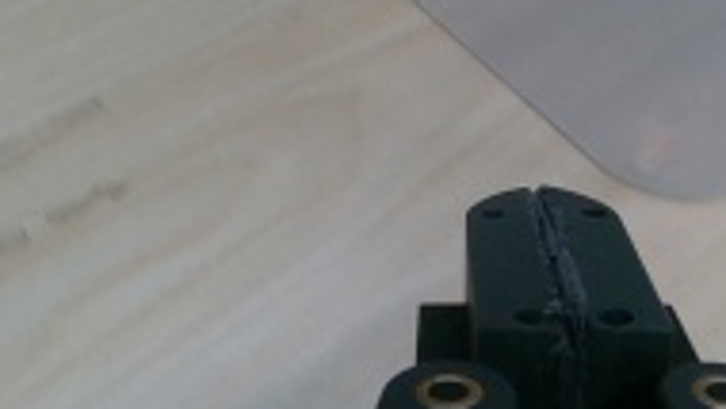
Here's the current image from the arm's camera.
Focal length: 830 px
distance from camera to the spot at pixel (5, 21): 0.230 meters
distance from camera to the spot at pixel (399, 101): 0.204 meters
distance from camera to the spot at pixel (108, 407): 0.166 meters
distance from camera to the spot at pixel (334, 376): 0.165 meters
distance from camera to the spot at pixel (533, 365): 0.080 meters
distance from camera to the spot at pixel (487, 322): 0.081 meters
